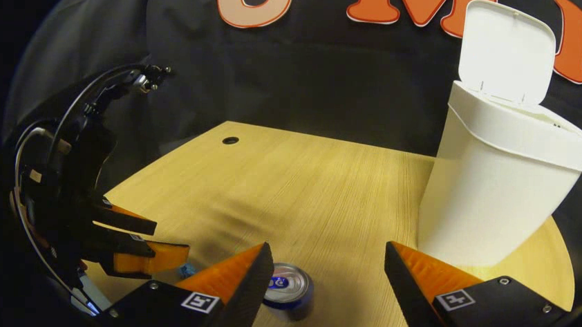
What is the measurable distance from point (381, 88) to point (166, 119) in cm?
70.2

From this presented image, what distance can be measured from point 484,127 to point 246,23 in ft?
1.984

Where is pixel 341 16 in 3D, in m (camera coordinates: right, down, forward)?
(0.097, -0.367, 0.379)

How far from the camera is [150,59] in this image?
52.4 cm

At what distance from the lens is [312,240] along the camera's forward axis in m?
0.348

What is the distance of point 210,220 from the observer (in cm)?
39.6

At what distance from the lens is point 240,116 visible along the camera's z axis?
2.477 ft

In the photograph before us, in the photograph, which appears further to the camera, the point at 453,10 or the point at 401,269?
the point at 453,10

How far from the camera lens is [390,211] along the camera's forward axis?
1.252 feet

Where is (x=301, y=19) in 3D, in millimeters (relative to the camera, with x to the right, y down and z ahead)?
(8, -387, 421)

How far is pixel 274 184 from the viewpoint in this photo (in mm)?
487

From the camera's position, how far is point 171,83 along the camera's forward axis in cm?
60.7

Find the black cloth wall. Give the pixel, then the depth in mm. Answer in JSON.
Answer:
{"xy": [323, 78], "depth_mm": 525}

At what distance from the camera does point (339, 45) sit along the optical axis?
1.440 ft

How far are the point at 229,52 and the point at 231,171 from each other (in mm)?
404

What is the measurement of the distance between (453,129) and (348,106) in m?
0.344

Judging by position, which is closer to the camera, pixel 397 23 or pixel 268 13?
pixel 397 23

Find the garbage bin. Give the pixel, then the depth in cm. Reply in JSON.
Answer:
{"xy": [503, 189], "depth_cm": 15.8}
